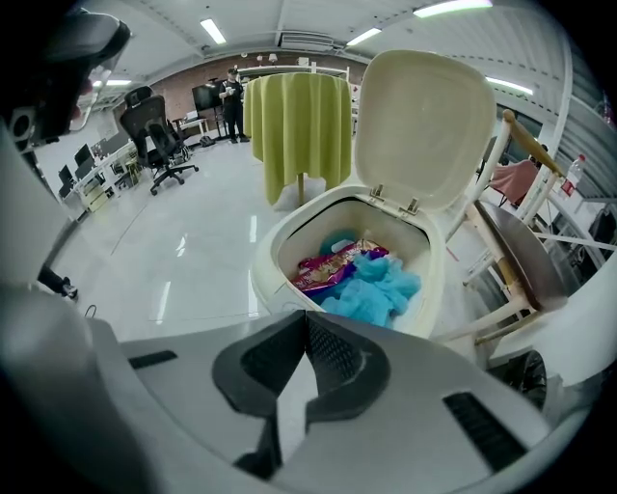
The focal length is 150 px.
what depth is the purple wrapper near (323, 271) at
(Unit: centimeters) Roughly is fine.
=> Approximately 27 cm
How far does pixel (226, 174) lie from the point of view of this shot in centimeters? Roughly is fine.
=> Approximately 140 cm
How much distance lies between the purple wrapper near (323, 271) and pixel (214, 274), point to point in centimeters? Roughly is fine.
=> Approximately 58 cm
